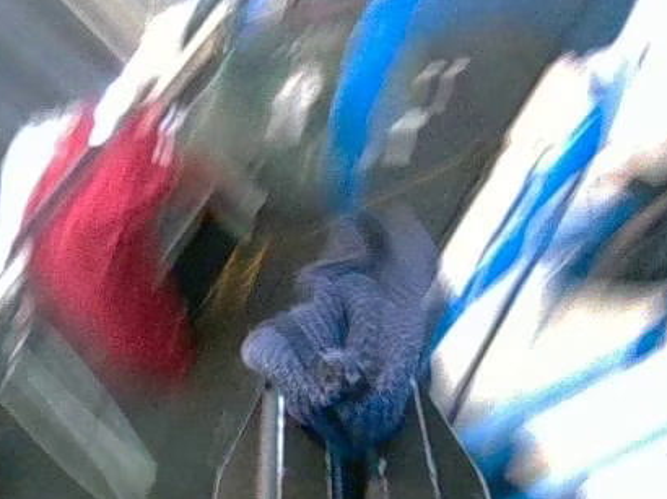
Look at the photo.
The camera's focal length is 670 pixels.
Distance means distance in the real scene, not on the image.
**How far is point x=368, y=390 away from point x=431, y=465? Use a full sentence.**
Measured point to point, point x=368, y=390 and point x=431, y=465 are 1.1 cm apart.

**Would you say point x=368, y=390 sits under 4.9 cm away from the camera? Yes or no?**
no

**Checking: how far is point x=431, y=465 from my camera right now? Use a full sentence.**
The camera is separated from point x=431, y=465 by 7.3 cm.

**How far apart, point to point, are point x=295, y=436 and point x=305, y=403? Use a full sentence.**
The Euclidean distance from point x=295, y=436 to point x=305, y=403 measures 0.4 cm.

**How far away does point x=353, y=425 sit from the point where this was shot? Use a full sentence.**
Point x=353, y=425 is at a depth of 7.6 cm.

